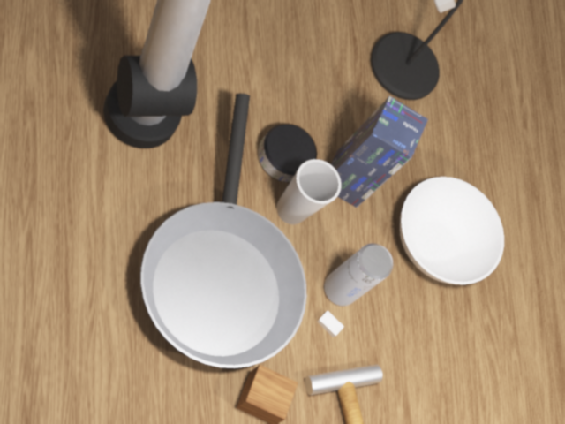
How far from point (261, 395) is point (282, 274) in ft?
0.633

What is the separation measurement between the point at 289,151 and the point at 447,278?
12.07 inches

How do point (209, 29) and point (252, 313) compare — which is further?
point (209, 29)

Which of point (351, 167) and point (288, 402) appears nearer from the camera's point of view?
point (288, 402)

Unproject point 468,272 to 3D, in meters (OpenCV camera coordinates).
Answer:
(0.283, 0.092, 1.847)

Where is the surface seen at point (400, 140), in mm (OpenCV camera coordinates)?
(163, -99, 1682)

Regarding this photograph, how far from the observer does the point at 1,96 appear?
1.715 m

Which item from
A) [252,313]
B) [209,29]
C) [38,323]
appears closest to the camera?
[38,323]

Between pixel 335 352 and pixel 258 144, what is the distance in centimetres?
33.5

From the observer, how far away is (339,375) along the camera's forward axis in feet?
5.611

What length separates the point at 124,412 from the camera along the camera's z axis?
161.2cm

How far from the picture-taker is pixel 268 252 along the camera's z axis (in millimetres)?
1755

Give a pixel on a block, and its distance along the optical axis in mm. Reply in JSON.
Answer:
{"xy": [330, 323], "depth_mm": 1752}

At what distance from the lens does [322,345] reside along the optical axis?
1.747 metres

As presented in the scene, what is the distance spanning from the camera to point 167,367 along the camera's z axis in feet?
5.430

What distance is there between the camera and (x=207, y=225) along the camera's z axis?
173.9 cm

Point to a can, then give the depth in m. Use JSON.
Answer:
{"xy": [358, 274], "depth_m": 1.674}

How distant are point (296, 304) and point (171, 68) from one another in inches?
14.82

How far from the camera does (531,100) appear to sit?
2042 millimetres
